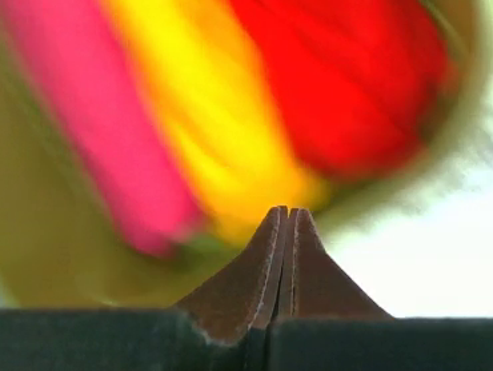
How far does the arm still need to advance before the fingertips are even with the yellow shirt at (x=195, y=60)? No need to be exact.
0.16 m
What's the horizontal offset of the yellow shirt at (x=195, y=60) from the tool tip in this view? No need to be exact.
0.06 m left
